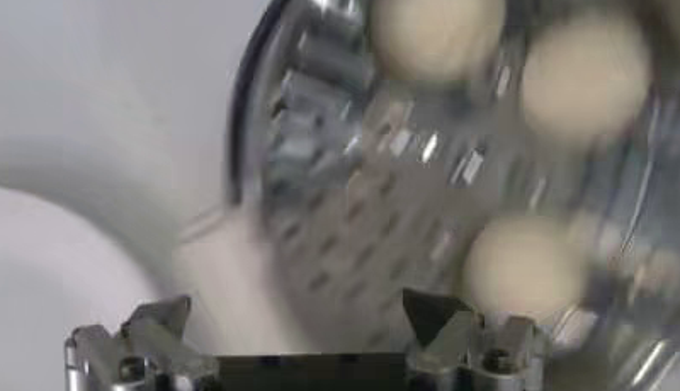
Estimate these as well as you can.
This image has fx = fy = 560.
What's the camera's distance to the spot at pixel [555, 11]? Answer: Along the camera's viewing axis, the spot at pixel [555, 11] is 14.5 in out.
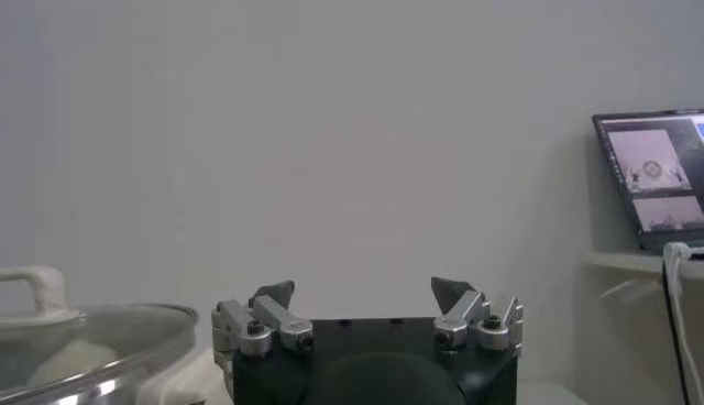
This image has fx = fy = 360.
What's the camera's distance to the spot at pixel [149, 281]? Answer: Along the camera's viewing axis, the spot at pixel [149, 281] is 24.3 in out.
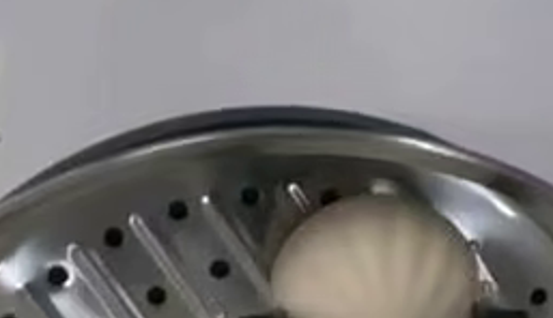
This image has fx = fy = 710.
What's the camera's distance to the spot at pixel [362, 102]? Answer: Along the camera's viewing axis, the spot at pixel [362, 102] is 15.7 in out.
